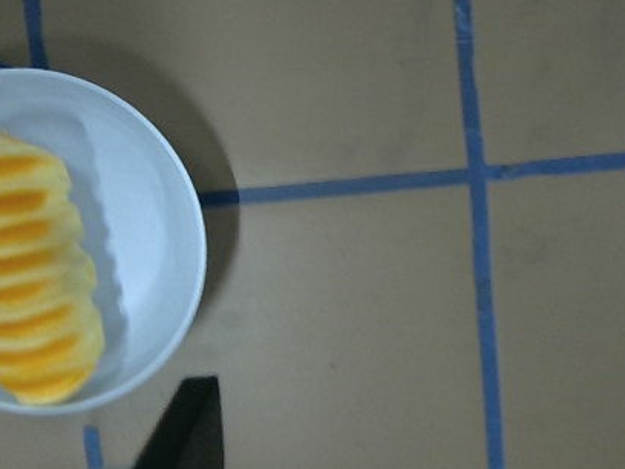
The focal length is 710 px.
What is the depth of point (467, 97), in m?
0.436
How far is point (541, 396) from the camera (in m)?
0.465
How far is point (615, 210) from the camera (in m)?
0.446
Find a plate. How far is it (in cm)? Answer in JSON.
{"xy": [134, 193], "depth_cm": 44.9}
